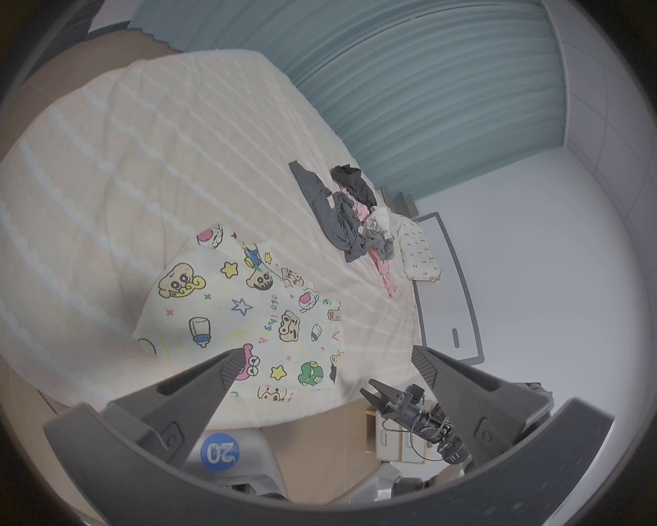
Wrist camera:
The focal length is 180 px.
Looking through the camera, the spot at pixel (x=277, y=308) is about 0.25 m away.
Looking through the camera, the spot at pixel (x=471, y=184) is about 1.51 m away.
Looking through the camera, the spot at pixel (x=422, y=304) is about 1.38 m away.
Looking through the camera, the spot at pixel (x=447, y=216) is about 1.57 m away.
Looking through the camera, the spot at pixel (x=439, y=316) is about 1.25 m away.
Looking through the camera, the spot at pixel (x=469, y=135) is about 1.12 m away.
